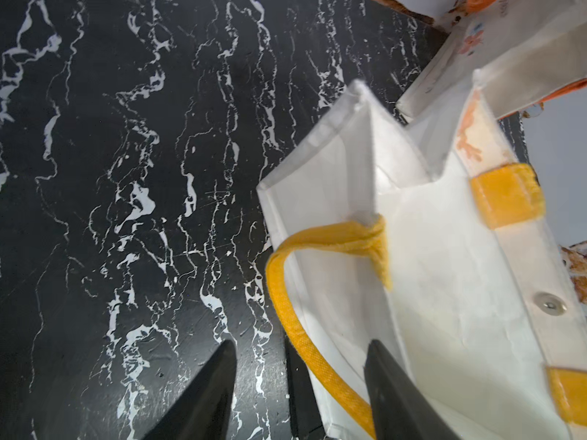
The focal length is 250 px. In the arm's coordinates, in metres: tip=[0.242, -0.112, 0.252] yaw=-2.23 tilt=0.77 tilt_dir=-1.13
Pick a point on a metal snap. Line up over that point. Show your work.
Metal snap: at (549, 304)
Where the gripper would land: (225, 294)
Offset right in the image ≈ 0.194 m
Offset up in the image ≈ 0.006 m (as if seen from straight overhead; perspective puts the point's pixel below the landing spot)
Image right, in the arm's axes = (cos(yaw), sin(yaw)) = (cos(-2.23), sin(-2.23)) = (-0.612, -0.790)
Image up, in the arm's axes = (-sin(yaw), cos(yaw)) = (0.790, -0.612)
Move = offset right * image right + offset up * image up = 0.194 * (-0.612, -0.790) + 0.006 * (0.790, -0.612) = (-0.114, -0.157) m
Target = tip + move = (0.242, -0.112) + (-0.114, -0.157) = (0.128, -0.269) m
Distance to move = sqrt((-0.114)^2 + (-0.157)^2) = 0.194 m
Lined up to begin with (within 0.02 m)? 0.194 >= 0.02, so no
